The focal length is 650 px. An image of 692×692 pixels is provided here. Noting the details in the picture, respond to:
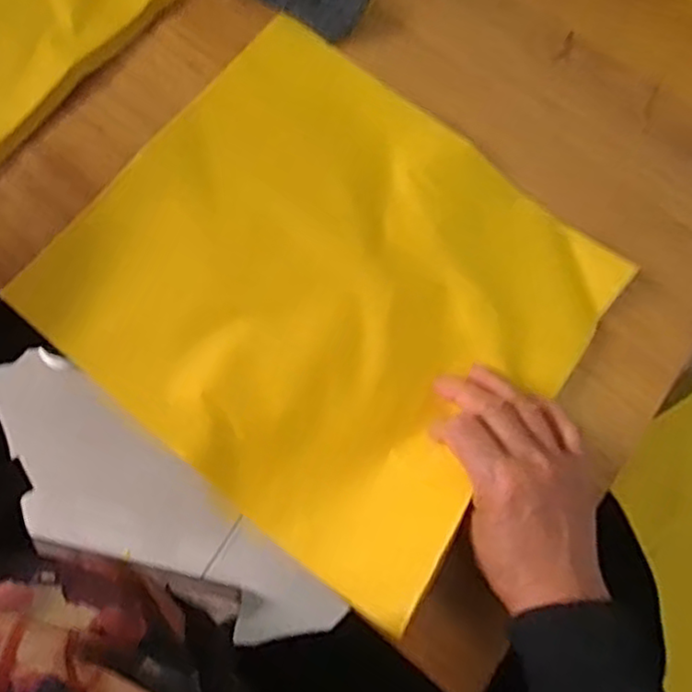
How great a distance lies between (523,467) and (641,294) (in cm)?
19.1

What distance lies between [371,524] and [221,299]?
167 millimetres

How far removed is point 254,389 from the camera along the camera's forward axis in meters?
0.433

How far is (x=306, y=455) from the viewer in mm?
435

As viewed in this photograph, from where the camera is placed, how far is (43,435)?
2.660 feet

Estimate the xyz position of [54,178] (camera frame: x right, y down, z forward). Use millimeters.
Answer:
(-208, -119, 426)

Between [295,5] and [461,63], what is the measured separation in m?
0.136

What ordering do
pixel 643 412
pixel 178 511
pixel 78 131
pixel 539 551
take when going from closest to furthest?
pixel 539 551
pixel 78 131
pixel 643 412
pixel 178 511

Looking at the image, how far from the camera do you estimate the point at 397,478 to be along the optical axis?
17.27 inches

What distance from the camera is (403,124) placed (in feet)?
1.518

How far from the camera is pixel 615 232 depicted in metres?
0.509

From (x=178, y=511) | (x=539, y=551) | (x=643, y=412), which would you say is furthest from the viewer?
(x=178, y=511)

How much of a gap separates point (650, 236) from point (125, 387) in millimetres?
385

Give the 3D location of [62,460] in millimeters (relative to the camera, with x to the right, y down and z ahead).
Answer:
(-369, 148, 823)

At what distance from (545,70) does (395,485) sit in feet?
1.096

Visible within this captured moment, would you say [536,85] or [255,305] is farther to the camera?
[536,85]

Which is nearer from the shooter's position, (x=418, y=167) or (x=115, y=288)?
(x=115, y=288)

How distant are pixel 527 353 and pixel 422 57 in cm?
23.2

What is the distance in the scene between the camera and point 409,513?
43.1cm

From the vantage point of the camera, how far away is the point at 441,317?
1.499 ft

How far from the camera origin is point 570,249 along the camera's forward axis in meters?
0.480

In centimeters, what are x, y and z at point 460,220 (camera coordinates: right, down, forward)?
(7.7, -8.9, 46.6)
